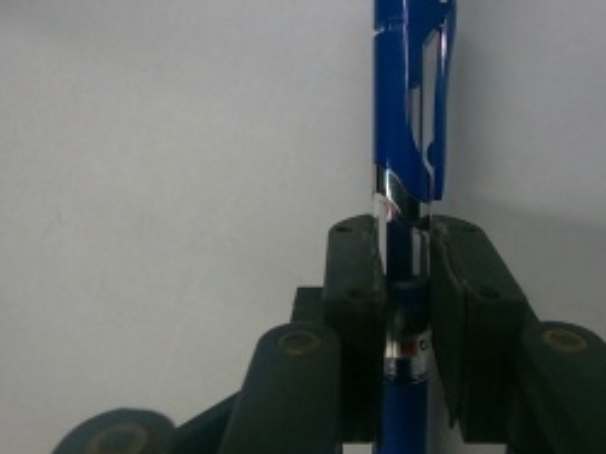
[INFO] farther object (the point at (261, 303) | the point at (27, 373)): The point at (27, 373)
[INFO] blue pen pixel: (409, 95)
